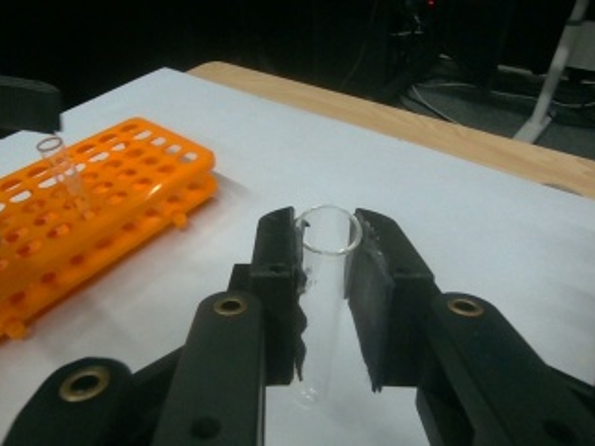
Q1. Less than 40 centimeters from the camera: is that where the orange rack near 105,199 is?
A1. yes

Q2. Which one is more in the foreground, pixel 121,43 or pixel 478,103?
A2. pixel 121,43

Q3. What's the camera depth reading for pixel 341,71?
A3. approx. 156.6 centimeters

Q4. Compute the depth of pixel 216,56 in camera coordinates.
A4. approx. 155.5 centimeters

